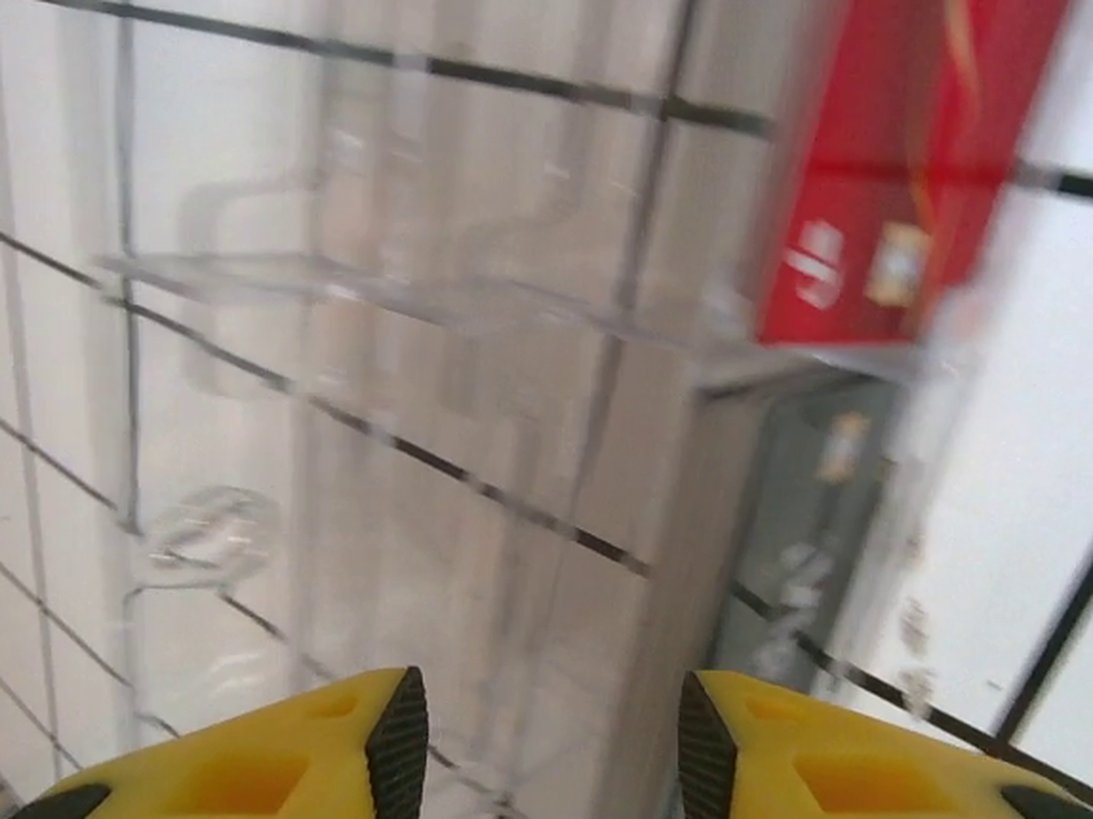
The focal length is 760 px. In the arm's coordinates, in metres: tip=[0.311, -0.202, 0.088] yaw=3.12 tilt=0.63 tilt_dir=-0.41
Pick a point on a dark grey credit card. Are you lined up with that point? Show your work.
Dark grey credit card: pixel (802, 559)
Where the gripper would land if lowered vertically: (645, 623)
Gap right in the picture ≈ 0.017 m
Gap up in the picture ≈ 0.006 m
Picture right, in the arm's axes = (cos(yaw), sin(yaw)) = (cos(3.12), sin(3.12)) = (-1.000, 0.022)
Picture up, in the arm's axes = (-sin(yaw), cos(yaw)) = (-0.022, -1.000)
Move = gap right * picture right + gap up * picture up = 0.017 * (-1.000, 0.022) + 0.006 * (-0.022, -1.000) = (-0.017, -0.006) m
Target = tip + move = (0.311, -0.202) + (-0.017, -0.006) = (0.294, -0.208) m
Distance to move = sqrt((-0.017)^2 + (-0.006)^2) = 0.018 m
Lined up (within 0.02 m)? 0.018 < 0.02, so yes
